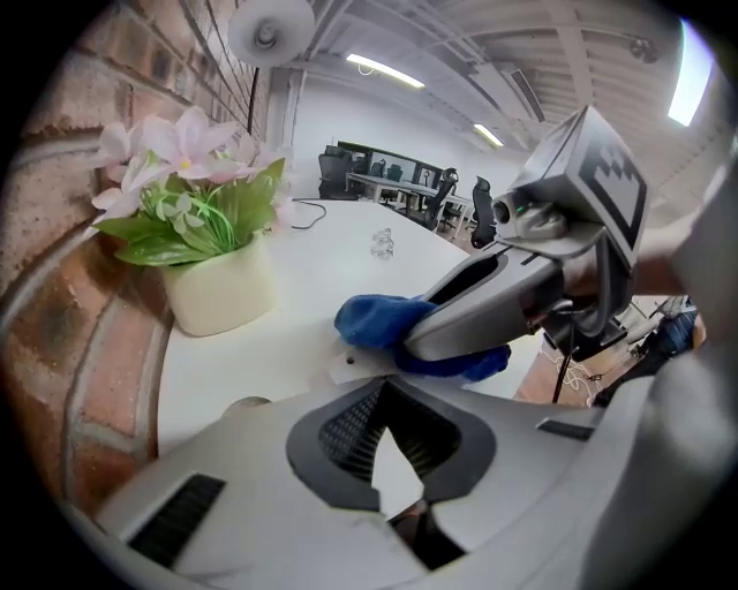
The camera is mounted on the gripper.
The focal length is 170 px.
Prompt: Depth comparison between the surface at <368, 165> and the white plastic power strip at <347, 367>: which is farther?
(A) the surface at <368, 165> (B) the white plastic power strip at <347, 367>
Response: A

